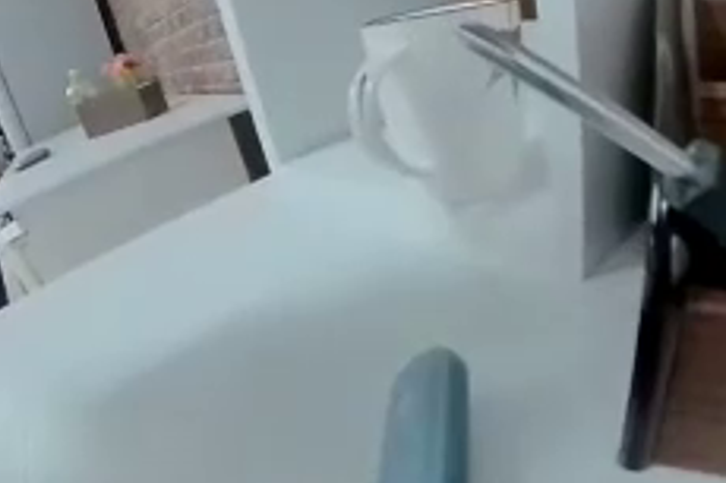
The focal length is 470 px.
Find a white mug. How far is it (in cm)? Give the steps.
Location: (430, 112)
Opposite edges: (431, 7), (444, 199)
Size in the image = sqrt((444 - 431)^2 + (199 - 7)^2) = 192 px
True size: about 8.9 cm
Depth = focal length * true size / size in the image = 470 * 8.9 / 192 = 21.8 cm
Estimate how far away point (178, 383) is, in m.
0.186
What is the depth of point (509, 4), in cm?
19.4
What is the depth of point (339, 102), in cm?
39.3
